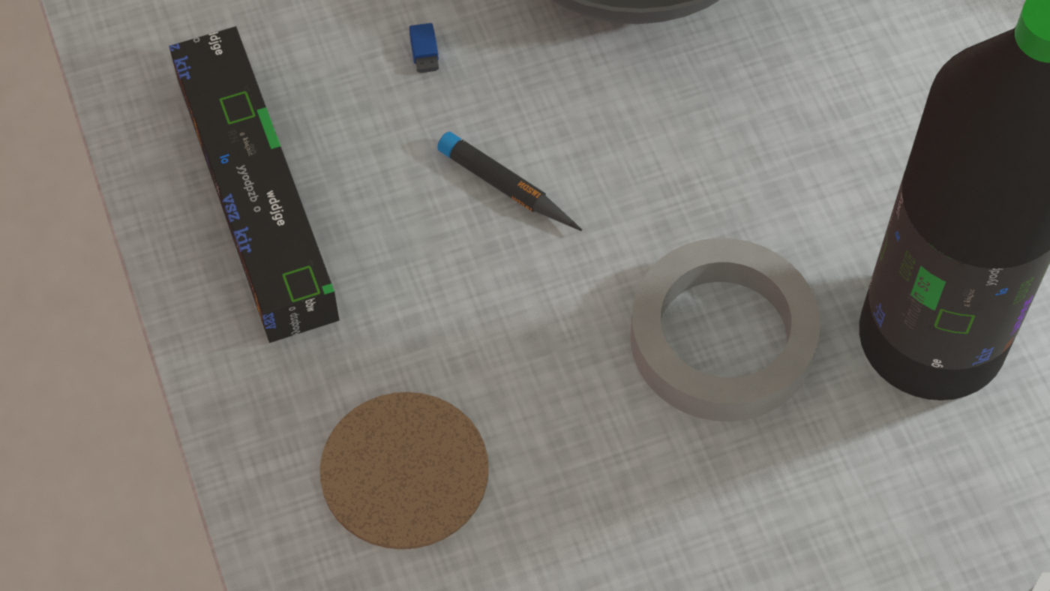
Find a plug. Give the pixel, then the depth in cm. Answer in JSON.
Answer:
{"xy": [424, 47], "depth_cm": 127.9}

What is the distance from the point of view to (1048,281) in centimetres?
121.0

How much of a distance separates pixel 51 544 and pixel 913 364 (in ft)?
3.90

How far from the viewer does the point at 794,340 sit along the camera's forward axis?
1.16m

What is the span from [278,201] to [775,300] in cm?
29.9

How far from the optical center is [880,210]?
1234 millimetres

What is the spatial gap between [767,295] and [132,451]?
3.585 ft

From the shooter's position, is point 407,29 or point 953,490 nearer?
point 953,490

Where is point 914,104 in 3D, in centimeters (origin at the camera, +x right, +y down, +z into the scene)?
(24.5, -12.0, 127.1)

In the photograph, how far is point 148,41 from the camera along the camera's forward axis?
4.245 ft

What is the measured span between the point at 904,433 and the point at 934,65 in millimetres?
261

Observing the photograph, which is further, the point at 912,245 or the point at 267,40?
the point at 267,40

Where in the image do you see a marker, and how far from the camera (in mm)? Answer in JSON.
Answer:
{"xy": [502, 178], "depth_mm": 1229}

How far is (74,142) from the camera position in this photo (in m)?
2.31

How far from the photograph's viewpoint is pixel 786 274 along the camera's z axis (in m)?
1.18

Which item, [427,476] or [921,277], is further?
[427,476]

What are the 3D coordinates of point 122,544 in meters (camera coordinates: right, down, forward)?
(-0.413, 0.256, 2.075)

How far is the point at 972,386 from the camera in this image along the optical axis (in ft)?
3.81

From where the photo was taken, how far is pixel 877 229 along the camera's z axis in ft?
4.03
